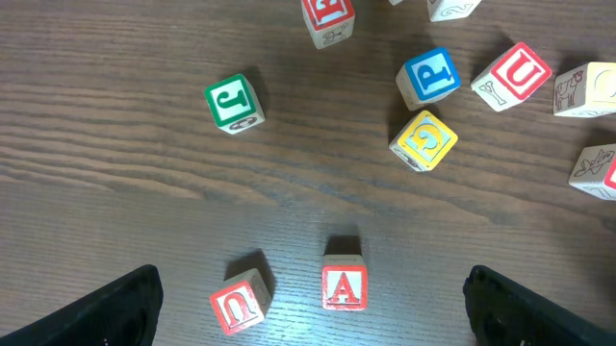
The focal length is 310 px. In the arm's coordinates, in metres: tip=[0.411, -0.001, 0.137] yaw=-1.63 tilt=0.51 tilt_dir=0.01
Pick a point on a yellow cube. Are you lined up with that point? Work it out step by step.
Yellow cube: pixel (423, 140)
Going straight down, the gripper lands at: (316, 227)
Gap right in the image ≈ 0.071 m
Gap up in the image ≈ 0.062 m
Image right, in the arm's axes = (cos(yaw), sin(yaw)) = (cos(-1.63), sin(-1.63)) = (-0.059, -0.998)
Image up, in the arm's axes = (-sin(yaw), cos(yaw)) = (0.998, -0.059)
Move = gap right · image right + gap up · image up = 0.071 · (-0.059, -0.998) + 0.062 · (0.998, -0.059) = (0.058, -0.075) m
New position = tip + move = (0.411, -0.001) + (0.058, -0.075) = (0.469, -0.076) m
Distance to move = √(0.058² + (-0.075)²) = 0.095 m
Lined up (within 0.02 m)? 0.095 ≥ 0.02, so no
